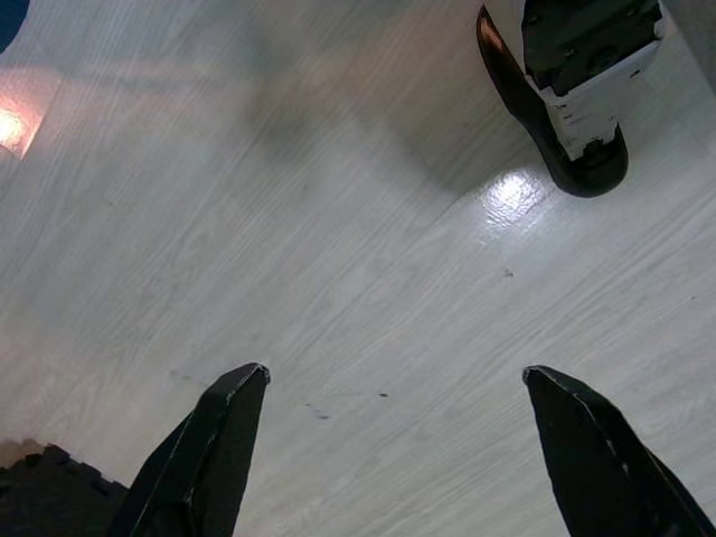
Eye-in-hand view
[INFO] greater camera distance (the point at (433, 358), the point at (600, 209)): The point at (433, 358).
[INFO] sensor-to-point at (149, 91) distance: 45.7 cm.
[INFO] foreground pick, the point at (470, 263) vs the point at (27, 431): The point at (470, 263).
